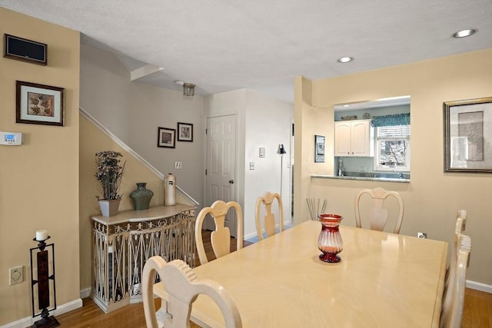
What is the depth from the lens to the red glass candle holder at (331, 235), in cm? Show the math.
Edge pixels: (330, 213), (330, 263)
Actual span across the line of sight: about 26.4 cm
Span in pixels = 263 - 213 = 50 px
Focal length: about 270 px
Depth = focal length * actual span / span in pixels = 270 * 26.4 / 50 = 142.6 cm
